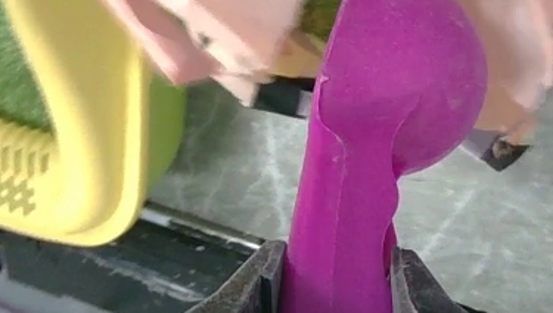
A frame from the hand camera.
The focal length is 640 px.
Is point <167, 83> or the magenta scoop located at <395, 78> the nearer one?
The magenta scoop located at <395, 78> is the nearer one.
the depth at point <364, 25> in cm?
It's 16.9 centimetres away.
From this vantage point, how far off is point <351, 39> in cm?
Depth: 16.7 centimetres.
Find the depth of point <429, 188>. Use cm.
41.4 centimetres, roughly.
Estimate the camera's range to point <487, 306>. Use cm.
Looks like 42.1 centimetres.
